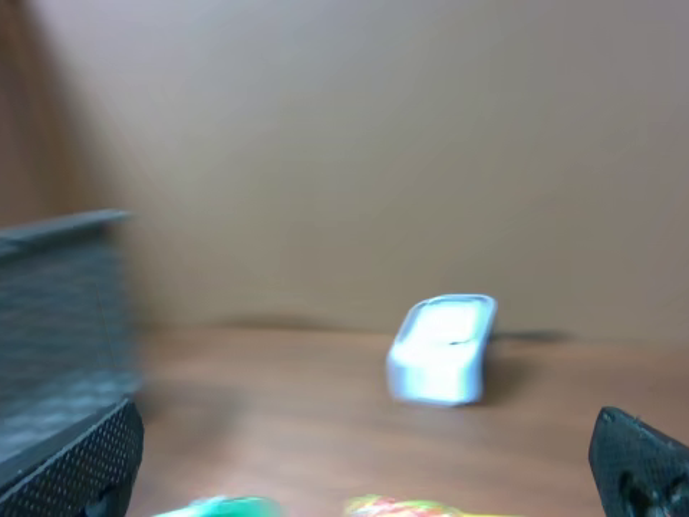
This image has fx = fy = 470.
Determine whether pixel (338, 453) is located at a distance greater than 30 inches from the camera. no
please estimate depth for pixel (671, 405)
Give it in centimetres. around 44.3 centimetres
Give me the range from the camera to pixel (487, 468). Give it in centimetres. around 41.6 centimetres
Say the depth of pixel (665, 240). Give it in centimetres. around 52.1 centimetres
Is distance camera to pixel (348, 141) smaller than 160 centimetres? yes
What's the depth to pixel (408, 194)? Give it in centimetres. around 67.3 centimetres
